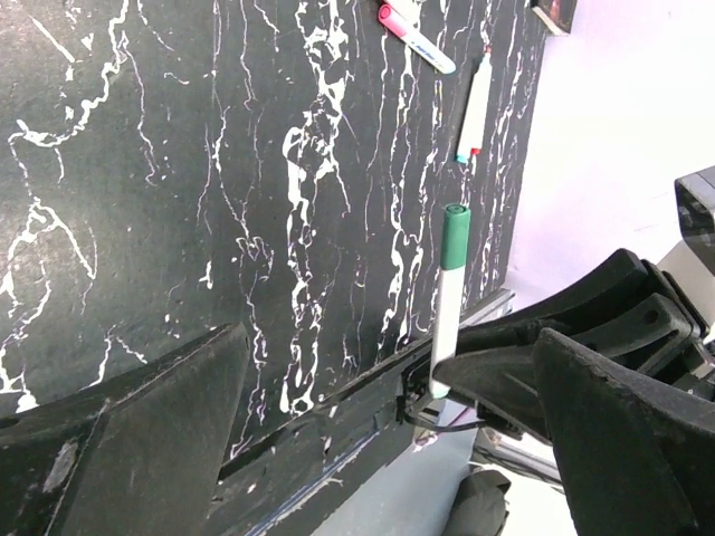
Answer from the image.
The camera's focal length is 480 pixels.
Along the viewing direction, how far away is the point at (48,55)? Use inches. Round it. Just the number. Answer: 7
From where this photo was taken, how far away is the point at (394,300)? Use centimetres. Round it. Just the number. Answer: 47
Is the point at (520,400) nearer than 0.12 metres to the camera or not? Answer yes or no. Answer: No
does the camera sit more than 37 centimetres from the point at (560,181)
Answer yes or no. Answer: Yes
